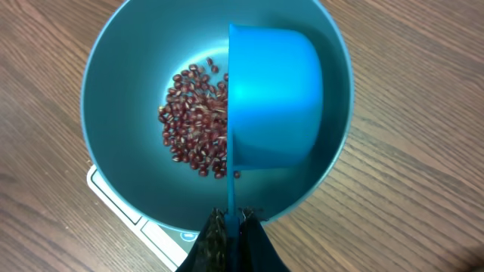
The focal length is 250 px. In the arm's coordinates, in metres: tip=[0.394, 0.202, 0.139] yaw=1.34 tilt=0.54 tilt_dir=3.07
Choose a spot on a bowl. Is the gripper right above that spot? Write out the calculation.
Bowl: at (152, 41)
Going straight down, the gripper lands at: (251, 192)
Gap right in the image ≈ -0.077 m
Gap up in the image ≈ 0.117 m
Image right, in the arm's axes = (cos(yaw), sin(yaw)) = (cos(1.34), sin(1.34)) = (0.229, 0.973)
Image up, in the arm's axes = (-sin(yaw), cos(yaw)) = (-0.973, 0.229)
Move = gap right × image right + gap up × image up = -0.077 × (0.229, 0.973) + 0.117 × (-0.973, 0.229) = (-0.131, -0.048) m
Goal = tip + move = (0.394, 0.202) + (-0.131, -0.048) = (0.263, 0.154) m
Length of the move = √((-0.131)² + (-0.048)²) = 0.140 m
Lined up (within 0.02 m)? 0.140 ≥ 0.02, so no
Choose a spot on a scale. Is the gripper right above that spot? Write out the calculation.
Scale: at (170, 242)
Going straight down, the gripper lands at: (251, 192)
Gap right in the image ≈ -0.078 m
Gap up in the image ≈ -0.052 m
Image right, in the arm's axes = (cos(yaw), sin(yaw)) = (cos(1.34), sin(1.34)) = (0.229, 0.973)
Image up, in the arm's axes = (-sin(yaw), cos(yaw)) = (-0.973, 0.229)
Move = gap right × image right + gap up × image up = -0.078 × (0.229, 0.973) + (-0.052) × (-0.973, 0.229) = (0.033, -0.088) m
Goal = tip + move = (0.394, 0.202) + (0.033, -0.088) = (0.427, 0.114) m
Length of the move = √(0.033² + (-0.088)²) = 0.094 m
Lined up (within 0.02 m)? 0.094 ≥ 0.02, so no
